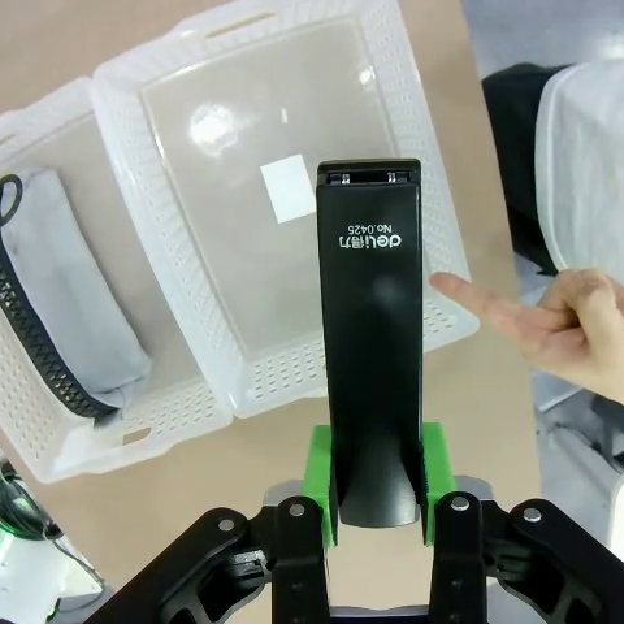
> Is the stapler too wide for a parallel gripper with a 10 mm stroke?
yes
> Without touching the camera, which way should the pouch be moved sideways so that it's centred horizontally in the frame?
right
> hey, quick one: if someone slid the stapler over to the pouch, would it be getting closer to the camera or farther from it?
farther
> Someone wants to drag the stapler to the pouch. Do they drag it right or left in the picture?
left
